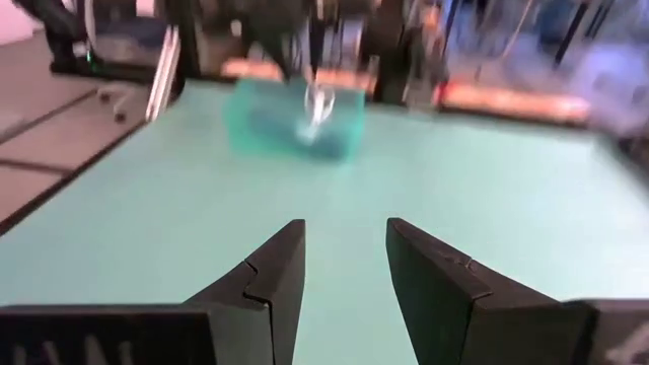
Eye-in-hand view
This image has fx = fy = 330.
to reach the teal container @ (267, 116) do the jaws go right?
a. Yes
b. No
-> b
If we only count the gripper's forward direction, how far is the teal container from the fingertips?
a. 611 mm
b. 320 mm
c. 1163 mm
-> b
